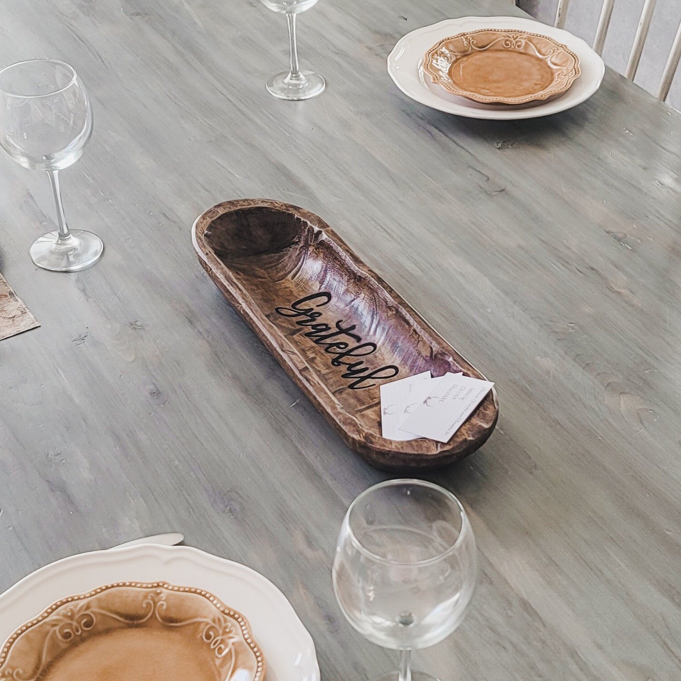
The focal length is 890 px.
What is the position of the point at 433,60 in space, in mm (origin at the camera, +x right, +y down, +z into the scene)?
(144, -436, 1383)

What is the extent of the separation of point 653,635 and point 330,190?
0.70 metres

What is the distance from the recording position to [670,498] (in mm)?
776

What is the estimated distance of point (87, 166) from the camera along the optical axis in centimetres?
124

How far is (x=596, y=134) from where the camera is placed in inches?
49.9

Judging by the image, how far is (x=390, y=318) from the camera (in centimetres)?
92

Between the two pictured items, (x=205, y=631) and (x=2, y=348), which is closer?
(x=205, y=631)

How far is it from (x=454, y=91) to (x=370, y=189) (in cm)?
23

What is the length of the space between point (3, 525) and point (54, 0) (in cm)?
121

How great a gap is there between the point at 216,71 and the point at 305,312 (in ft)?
2.06

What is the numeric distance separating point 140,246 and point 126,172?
6.9 inches

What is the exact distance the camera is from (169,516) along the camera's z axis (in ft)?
2.54

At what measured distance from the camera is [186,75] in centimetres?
143

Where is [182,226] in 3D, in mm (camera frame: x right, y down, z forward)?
(-199, -144, 1125)

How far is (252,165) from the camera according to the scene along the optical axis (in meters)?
1.23

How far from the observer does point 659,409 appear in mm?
861

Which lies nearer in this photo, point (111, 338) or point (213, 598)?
point (213, 598)

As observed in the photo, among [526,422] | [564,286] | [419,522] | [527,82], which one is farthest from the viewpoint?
[527,82]

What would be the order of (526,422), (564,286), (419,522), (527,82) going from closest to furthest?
(419,522), (526,422), (564,286), (527,82)

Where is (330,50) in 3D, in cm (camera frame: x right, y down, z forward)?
(-2, -49, 149)

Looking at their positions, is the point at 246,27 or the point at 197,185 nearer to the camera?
the point at 197,185

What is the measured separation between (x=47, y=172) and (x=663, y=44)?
209 cm

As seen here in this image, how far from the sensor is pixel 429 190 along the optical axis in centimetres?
118
